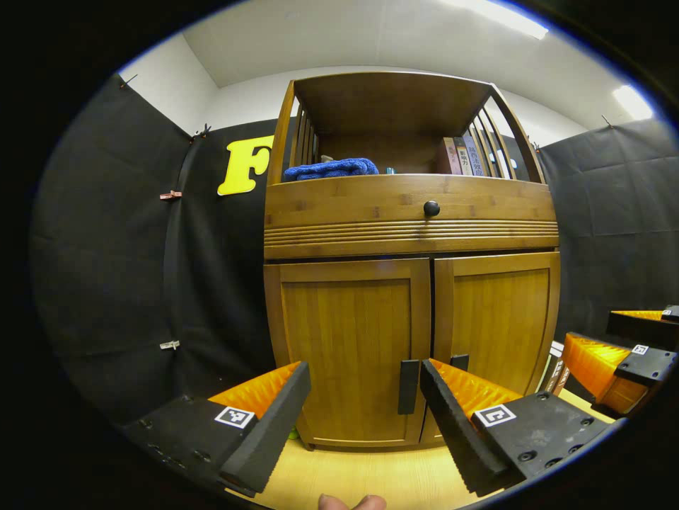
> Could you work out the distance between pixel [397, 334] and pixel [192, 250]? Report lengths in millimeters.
Approximately 889 millimeters.
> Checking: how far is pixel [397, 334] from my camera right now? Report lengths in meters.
I'd say 0.346 meters.
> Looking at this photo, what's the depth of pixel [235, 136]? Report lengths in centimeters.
Maybe 89.1 centimeters.
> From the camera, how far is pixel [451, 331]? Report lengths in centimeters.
It's roughly 32.5 centimeters from the lens.
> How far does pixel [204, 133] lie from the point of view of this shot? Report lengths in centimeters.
About 88.1 centimeters from the camera.
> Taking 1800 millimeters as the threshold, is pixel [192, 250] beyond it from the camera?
No.
